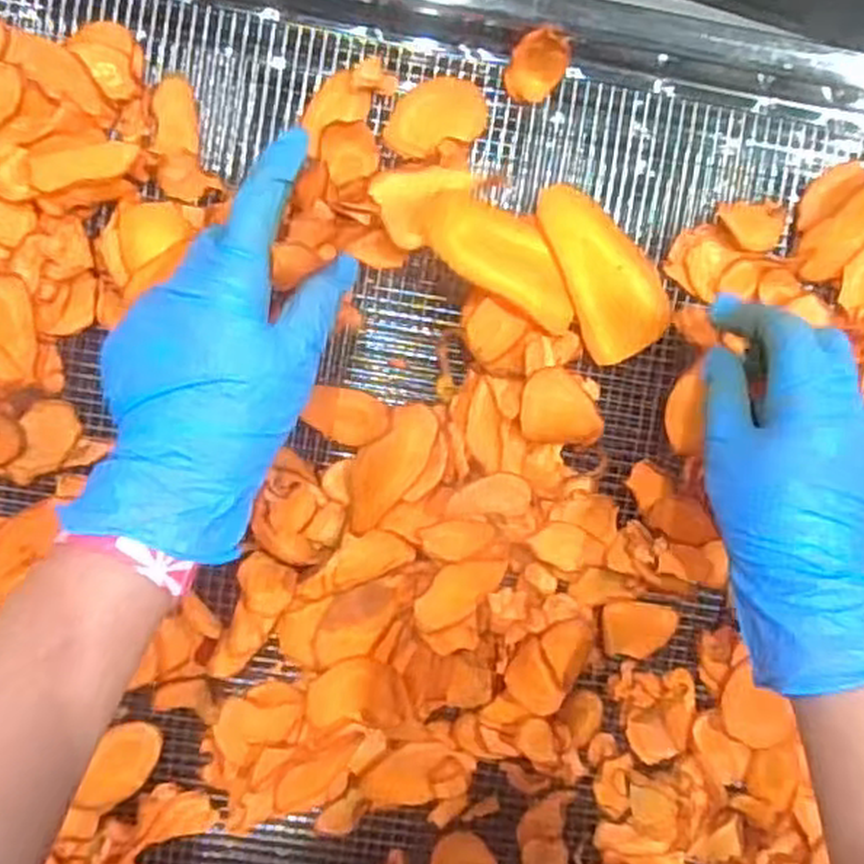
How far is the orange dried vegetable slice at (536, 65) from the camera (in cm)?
40.9
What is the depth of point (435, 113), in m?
0.404
